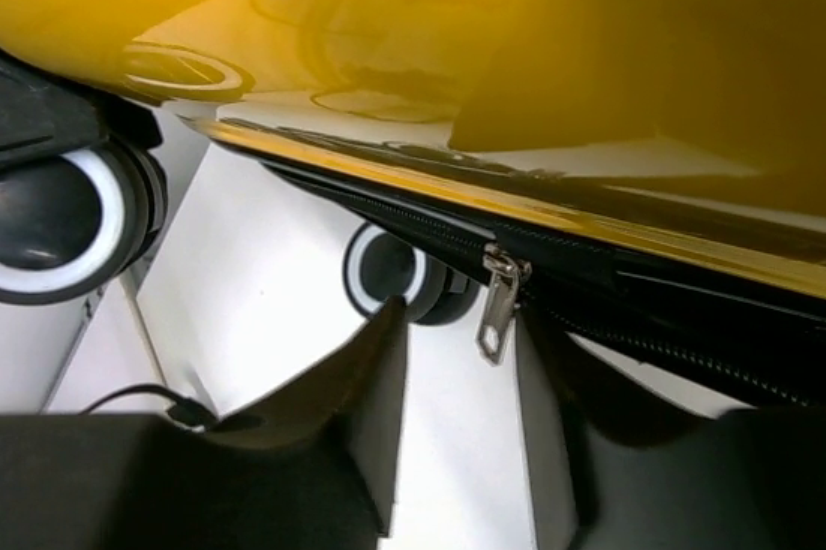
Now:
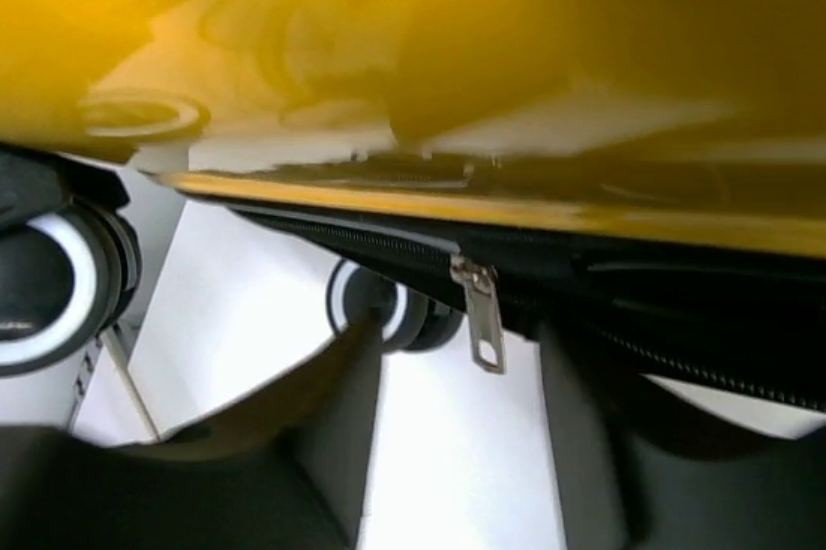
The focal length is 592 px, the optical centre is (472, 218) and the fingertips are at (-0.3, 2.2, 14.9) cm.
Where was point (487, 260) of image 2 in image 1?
[523, 254]
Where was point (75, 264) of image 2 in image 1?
[104, 201]
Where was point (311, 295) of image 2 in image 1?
[327, 252]
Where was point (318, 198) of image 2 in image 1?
[357, 170]
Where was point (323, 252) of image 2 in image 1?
[352, 216]
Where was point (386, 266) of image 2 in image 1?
[418, 241]
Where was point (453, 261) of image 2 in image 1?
[487, 249]
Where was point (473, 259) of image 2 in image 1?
[508, 251]
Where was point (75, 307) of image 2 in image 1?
[101, 244]
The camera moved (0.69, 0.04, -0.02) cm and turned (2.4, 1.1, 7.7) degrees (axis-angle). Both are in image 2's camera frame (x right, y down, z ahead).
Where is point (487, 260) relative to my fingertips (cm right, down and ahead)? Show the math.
In image 1: (523, 254)
Lens distortion: small
Corrected for the turn = (523, 254) rotated by (-2.4, -1.1, -7.7) degrees = (518, 272)
Parallax in x = 518 - 487 = 31 px
Pixels from centre = 518 - 472 = 46 px
Depth = (focal length · move right - pixels from centre · move ahead) / parallax = (592 · 0.69 - 46 · (-0.02)) / 31 = (408.48 - (-0.92)) / 31 = 409.4 / 31 = 13.2 cm
Right of the camera = (x - centre x) · depth / focal length = (487 - 472) · 13.2 / 592 = 0.3 cm
Down from the camera = (y - centre y) · depth / focal length = (260 - 218) · 13.2 / 592 = 0.9 cm
From the fingertips = (right, down, depth) - fingertips = (0.3, 0.9, 13.2) - (-0.3, 2.2, 14.9) = (0.6, -1.3, -1.7) cm
Between the fingers? no
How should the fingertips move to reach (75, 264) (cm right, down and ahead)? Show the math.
In image 1: (104, 201)
Lens distortion: too large to triangulate
Estimated depth ≈ 16.5 cm
Right of the camera = (x - centre x) · depth / focal length = (75 - 472) · 16.5 / 592 = -11.1 cm
Down from the camera = (y - centre y) · depth / focal length = (264 - 218) · 16.5 / 592 = 1.3 cm
From the fingertips = (right, down, depth) - fingertips = (-11.1, 1.3, 16.5) - (-0.3, 2.2, 14.9) = (-10.8, -0.9, 1.6) cm
Between the fingers? no
